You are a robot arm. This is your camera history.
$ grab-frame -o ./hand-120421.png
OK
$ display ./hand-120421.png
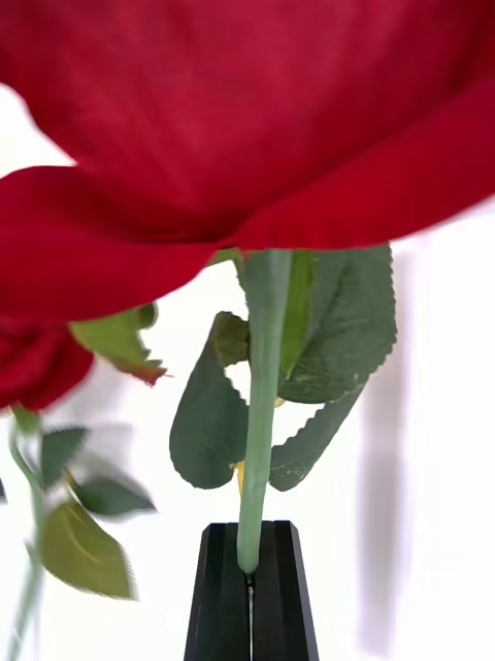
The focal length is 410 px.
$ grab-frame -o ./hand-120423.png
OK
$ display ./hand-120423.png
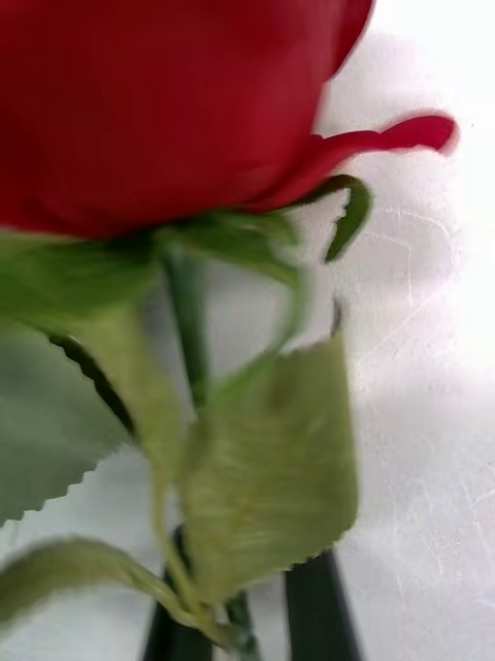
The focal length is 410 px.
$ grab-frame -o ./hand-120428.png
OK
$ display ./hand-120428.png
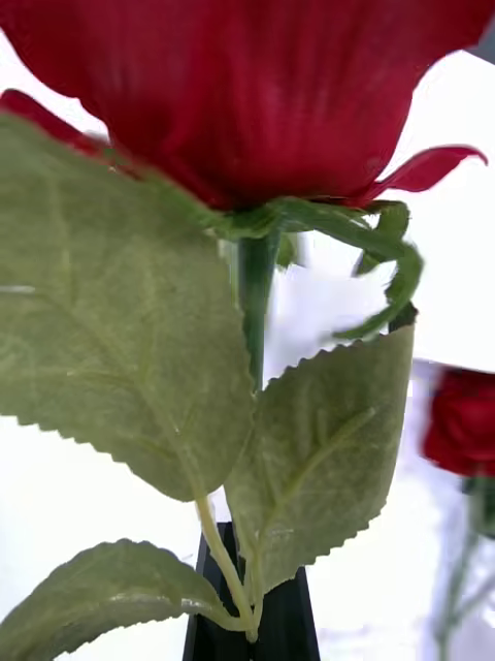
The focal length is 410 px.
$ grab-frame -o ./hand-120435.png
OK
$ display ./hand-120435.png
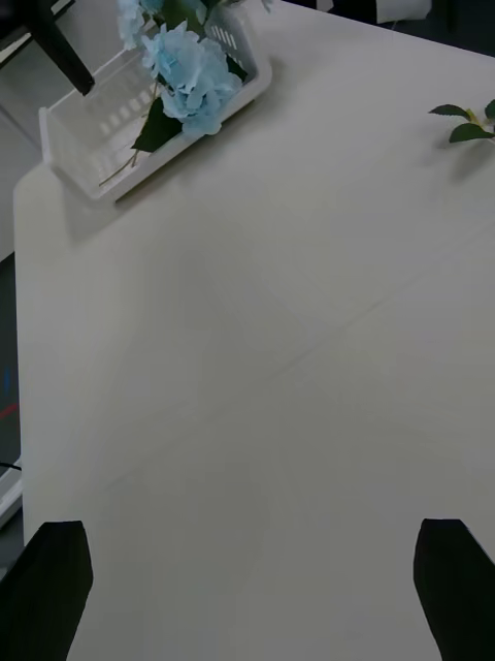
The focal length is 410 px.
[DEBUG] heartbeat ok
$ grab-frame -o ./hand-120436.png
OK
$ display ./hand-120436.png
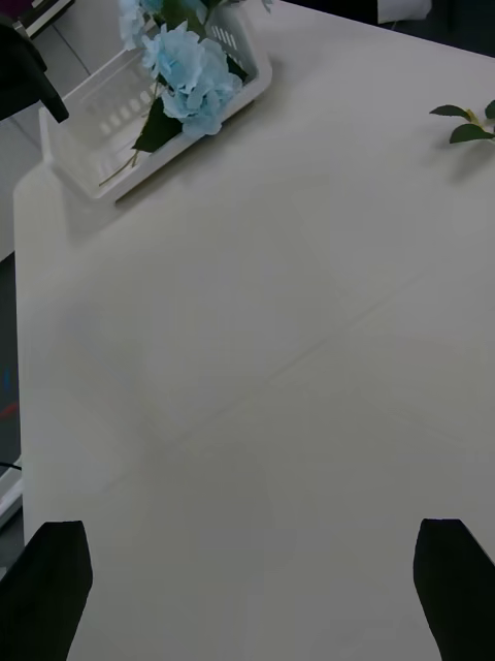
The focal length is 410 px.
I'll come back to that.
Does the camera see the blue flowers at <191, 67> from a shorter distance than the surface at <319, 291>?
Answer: No
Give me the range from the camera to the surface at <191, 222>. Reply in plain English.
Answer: The surface at <191, 222> sits 56.7 cm from the camera.
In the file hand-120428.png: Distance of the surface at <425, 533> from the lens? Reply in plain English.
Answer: From where the picture was taken, the surface at <425, 533> is about 38.2 cm away.
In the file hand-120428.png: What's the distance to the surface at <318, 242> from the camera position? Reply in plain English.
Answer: Relative to the camera, the surface at <318, 242> sits at a depth of 29.0 cm.
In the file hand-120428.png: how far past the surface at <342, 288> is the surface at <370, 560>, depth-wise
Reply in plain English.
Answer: The surface at <370, 560> is more remote from the camera than the surface at <342, 288> by 6.6 cm.
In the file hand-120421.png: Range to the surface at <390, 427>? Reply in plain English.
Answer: The distance from the camera to the surface at <390, 427> comes out to 24.9 cm.
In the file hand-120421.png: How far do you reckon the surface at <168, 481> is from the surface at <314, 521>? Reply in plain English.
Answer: Measured in 3D, the distance from the surface at <168, 481> to the surface at <314, 521> is 9.9 cm.
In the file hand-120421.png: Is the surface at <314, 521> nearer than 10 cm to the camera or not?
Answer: No
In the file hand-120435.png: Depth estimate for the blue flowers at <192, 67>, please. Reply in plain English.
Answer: The picture puts the blue flowers at <192, 67> at a depth of 57.5 cm.
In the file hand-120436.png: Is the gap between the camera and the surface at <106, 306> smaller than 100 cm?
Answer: Yes
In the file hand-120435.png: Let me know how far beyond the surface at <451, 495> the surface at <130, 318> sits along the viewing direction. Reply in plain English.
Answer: The front-to-back separation from the surface at <451, 495> back to the surface at <130, 318> is 24.7 cm.
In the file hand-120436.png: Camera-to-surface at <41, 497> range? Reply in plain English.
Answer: The surface at <41, 497> lies at roughly 43.1 cm from the camera.
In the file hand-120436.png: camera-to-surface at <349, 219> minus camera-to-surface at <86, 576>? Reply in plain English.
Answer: The range offset of the surface at <349, 219> beyond the surface at <86, 576> is 33.6 cm.
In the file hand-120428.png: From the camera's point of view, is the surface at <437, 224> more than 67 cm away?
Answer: No
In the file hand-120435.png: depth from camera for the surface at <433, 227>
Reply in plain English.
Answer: Along the camera's viewing axis, the surface at <433, 227> is 38.6 cm out.
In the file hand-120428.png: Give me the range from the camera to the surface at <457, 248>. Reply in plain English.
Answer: Relative to the camera, the surface at <457, 248> sits at a depth of 32.3 cm.
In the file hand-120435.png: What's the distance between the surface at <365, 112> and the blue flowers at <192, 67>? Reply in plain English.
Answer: The segment joining the surface at <365, 112> and the blue flowers at <192, 67> has a length of 25.5 cm.
